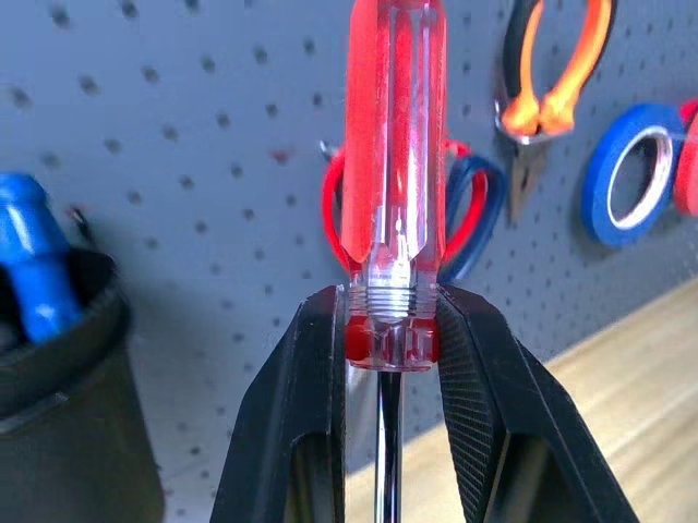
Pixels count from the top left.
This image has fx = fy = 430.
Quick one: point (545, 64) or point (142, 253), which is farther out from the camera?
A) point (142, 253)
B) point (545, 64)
B) point (545, 64)
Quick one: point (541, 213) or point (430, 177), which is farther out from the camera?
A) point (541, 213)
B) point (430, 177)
A) point (541, 213)
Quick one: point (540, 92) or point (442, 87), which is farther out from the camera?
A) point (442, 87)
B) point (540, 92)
B) point (540, 92)
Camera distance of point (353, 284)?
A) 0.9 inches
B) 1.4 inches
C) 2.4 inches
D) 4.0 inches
D) 4.0 inches
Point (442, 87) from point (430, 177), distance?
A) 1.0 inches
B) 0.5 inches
A) 1.0 inches
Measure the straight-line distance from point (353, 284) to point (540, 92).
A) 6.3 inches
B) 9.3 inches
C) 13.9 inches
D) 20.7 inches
B) 9.3 inches
